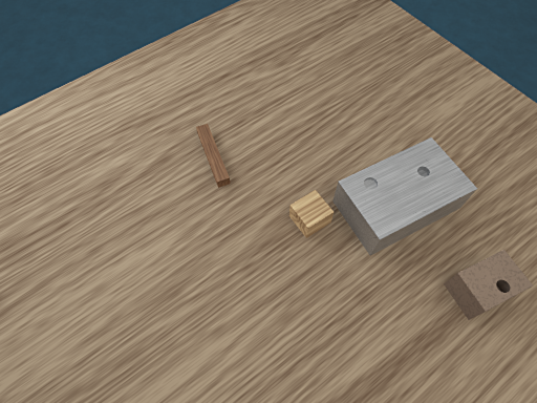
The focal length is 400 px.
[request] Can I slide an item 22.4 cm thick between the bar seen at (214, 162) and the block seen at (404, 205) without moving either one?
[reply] No
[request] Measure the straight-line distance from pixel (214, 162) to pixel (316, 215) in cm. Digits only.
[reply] 15.0
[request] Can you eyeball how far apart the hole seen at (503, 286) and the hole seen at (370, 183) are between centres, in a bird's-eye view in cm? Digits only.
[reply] 16.8
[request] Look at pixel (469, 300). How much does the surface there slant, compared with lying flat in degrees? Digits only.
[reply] 90
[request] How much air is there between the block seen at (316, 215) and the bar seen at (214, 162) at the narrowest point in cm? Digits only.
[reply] 8.7
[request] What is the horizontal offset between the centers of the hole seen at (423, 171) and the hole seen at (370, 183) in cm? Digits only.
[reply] 6.4
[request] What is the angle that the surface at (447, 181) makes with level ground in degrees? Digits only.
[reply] 0
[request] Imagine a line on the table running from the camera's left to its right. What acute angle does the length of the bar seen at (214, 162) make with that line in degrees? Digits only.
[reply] 69
